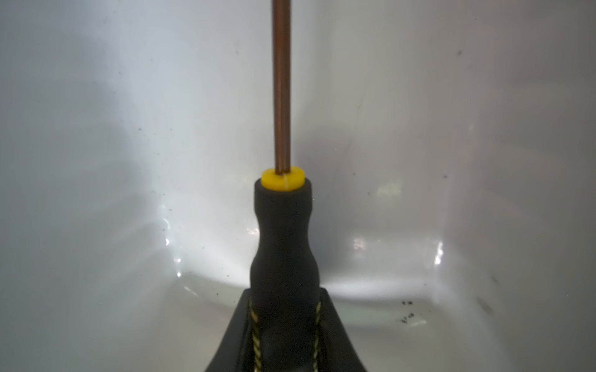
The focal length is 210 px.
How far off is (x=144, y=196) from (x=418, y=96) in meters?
0.121

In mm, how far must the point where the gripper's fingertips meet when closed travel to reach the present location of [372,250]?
44

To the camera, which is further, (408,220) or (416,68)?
(408,220)

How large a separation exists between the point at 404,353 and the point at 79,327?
0.142 m

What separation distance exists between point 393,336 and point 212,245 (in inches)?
4.12

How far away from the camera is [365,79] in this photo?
0.243 ft

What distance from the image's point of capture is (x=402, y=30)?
0.067 m

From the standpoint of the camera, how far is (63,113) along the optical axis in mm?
74

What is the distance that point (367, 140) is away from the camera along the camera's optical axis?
0.267ft

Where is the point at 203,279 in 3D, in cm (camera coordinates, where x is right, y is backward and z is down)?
(-5.2, -12.2, 5.4)

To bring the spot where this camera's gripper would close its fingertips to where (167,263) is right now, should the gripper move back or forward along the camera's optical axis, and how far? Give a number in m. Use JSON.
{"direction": "forward", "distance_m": 0.019}

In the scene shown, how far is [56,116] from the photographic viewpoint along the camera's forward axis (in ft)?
0.239

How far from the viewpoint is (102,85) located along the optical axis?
82mm

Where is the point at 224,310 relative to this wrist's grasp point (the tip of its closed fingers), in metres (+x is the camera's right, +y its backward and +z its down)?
(-0.040, -0.031, 0.022)

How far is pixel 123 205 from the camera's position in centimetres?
9.2

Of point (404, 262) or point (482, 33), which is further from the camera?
point (404, 262)

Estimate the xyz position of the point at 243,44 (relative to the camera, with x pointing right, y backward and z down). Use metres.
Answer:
(-0.018, -0.076, -0.047)

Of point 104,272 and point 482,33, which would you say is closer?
point 482,33

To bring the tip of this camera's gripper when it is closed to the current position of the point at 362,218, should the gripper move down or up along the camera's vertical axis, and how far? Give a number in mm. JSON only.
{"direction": "up", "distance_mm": 35}

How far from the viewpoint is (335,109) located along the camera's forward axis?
0.079 metres

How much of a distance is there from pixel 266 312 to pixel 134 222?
0.242 ft

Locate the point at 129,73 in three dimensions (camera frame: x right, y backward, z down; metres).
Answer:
(-0.066, -0.084, -0.041)

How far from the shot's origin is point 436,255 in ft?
0.302

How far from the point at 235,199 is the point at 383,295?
0.290 ft

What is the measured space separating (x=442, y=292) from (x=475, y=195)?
4.7cm
